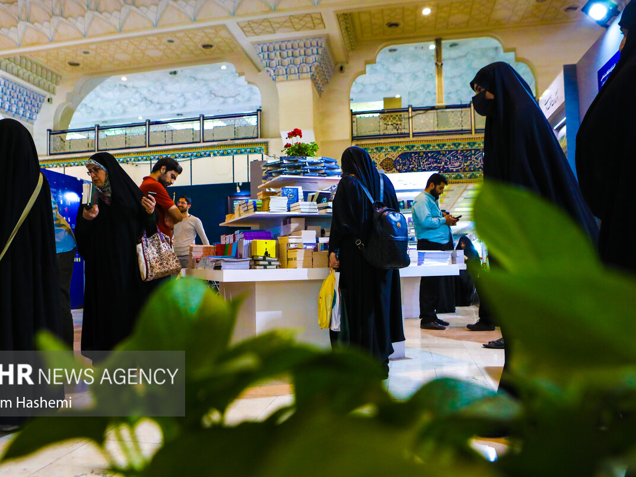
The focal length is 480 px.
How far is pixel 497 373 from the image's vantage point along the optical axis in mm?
2480

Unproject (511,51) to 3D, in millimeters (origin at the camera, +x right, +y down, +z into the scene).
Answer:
(3402, -3303, 8625)

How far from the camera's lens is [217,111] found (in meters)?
13.5

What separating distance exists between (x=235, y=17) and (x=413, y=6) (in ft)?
9.96

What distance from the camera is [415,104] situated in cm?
1334

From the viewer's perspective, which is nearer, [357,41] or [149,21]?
[149,21]

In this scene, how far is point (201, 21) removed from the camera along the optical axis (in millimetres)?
7246

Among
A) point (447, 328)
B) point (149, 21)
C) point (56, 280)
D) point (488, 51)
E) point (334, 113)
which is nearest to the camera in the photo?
point (56, 280)

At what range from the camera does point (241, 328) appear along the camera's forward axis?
9.23 feet

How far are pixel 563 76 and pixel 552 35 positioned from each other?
19.2ft

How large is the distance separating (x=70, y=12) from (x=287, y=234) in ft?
21.3

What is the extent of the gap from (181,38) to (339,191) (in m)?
7.47

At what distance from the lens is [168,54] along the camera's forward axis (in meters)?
9.27

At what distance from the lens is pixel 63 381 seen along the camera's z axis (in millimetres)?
257

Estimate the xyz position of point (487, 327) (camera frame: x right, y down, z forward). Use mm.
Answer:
(1336, 701, 3856)

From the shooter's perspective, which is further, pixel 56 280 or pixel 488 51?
pixel 488 51

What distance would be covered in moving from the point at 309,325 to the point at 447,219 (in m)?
1.79

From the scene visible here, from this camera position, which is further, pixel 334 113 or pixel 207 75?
pixel 207 75

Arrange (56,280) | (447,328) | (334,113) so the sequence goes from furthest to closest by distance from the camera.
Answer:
1. (334,113)
2. (447,328)
3. (56,280)

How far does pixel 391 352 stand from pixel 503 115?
1344 millimetres

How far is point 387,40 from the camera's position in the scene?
8923mm

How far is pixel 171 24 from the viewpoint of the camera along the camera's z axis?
7324mm

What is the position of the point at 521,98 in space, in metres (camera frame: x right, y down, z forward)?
(0.70, -0.48, 1.68)
